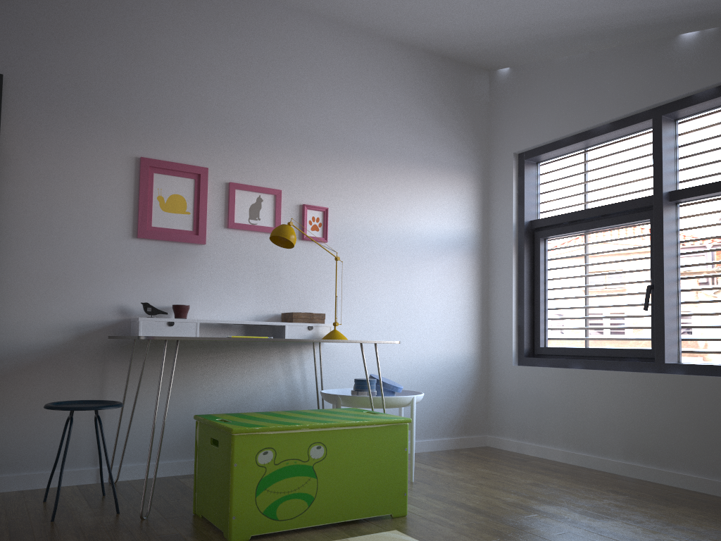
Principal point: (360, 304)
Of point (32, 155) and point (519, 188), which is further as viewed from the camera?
point (519, 188)

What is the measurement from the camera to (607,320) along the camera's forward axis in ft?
13.0

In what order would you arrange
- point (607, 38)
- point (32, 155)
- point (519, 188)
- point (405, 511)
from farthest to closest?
point (519, 188), point (607, 38), point (32, 155), point (405, 511)

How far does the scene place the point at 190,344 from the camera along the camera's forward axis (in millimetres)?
3479

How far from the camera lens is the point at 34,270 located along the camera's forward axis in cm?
309

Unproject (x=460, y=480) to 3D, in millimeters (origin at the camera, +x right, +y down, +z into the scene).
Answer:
(543, 958, 3396)

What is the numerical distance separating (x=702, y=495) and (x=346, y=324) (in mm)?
2180

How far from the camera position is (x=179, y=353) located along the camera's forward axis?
136 inches

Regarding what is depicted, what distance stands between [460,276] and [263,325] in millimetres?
1581

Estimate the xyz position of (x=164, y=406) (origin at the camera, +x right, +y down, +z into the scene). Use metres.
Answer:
(-1.07, 0.55, 3.39)

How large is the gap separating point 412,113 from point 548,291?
61.9 inches

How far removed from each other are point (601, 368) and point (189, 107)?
290cm

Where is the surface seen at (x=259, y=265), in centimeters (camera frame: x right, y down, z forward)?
(-60, -23, 372)

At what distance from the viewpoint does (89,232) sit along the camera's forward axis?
323cm

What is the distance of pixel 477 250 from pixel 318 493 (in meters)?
2.66

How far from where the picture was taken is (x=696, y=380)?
10.8 feet

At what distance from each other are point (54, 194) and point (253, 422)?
1666 millimetres

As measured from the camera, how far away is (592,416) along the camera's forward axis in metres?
3.82

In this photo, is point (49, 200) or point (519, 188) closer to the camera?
point (49, 200)

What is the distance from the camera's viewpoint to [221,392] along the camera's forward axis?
3561 millimetres

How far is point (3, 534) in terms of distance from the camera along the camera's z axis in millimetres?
2341

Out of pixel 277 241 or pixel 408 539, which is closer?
pixel 408 539

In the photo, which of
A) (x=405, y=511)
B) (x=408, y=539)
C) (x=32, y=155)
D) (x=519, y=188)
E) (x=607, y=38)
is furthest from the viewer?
(x=519, y=188)
